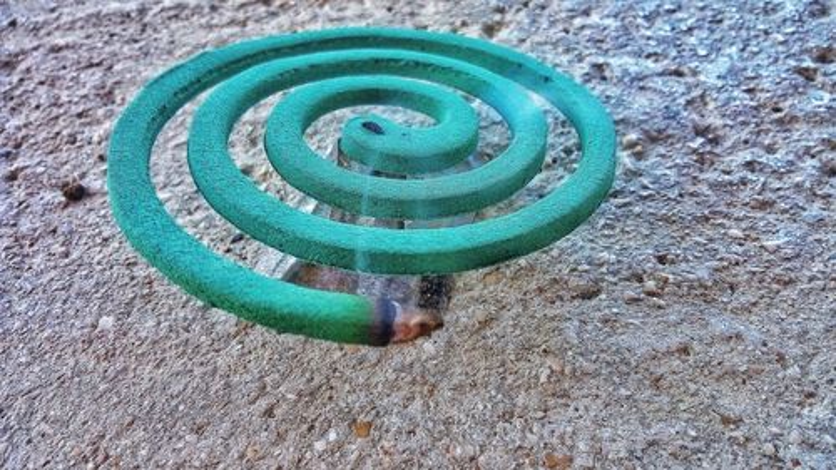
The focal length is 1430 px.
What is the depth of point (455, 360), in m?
0.304
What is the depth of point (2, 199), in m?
0.348
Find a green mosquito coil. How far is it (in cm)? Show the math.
Position in the image: (365, 144)
Endpoints: (109, 189), (611, 139)
Span in pixels = √((611 - 109)² + (189 - 139)²) = 504 px
True span ≈ 11.0 cm
Depth = focal length · true span / span in pixels = 1430 · 11.0 / 504 = 31.2 cm
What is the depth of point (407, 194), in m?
0.303
